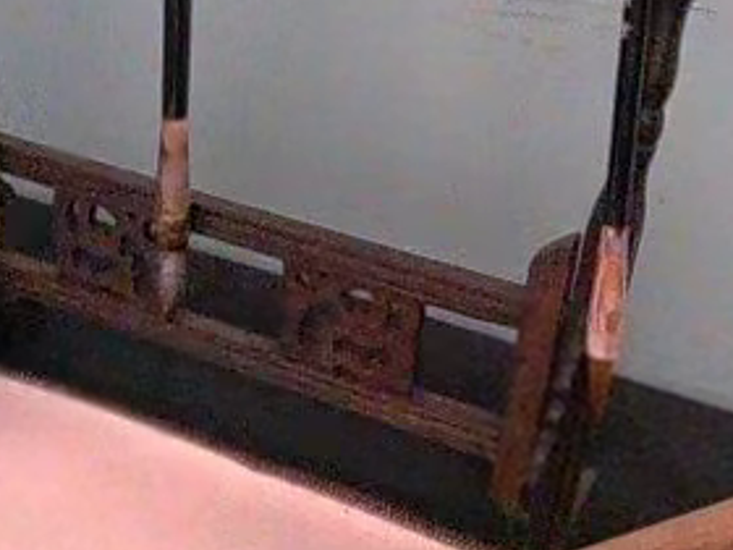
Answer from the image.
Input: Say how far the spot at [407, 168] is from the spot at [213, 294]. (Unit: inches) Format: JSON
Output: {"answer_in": 4.6}
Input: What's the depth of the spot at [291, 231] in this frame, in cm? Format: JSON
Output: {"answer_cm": 32.8}
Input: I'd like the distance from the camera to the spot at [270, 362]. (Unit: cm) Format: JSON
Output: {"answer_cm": 34.7}
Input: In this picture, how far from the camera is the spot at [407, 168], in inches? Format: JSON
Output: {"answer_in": 19.4}
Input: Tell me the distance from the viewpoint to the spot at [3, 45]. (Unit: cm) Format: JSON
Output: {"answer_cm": 57.8}
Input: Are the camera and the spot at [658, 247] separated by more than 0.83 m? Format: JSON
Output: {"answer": false}
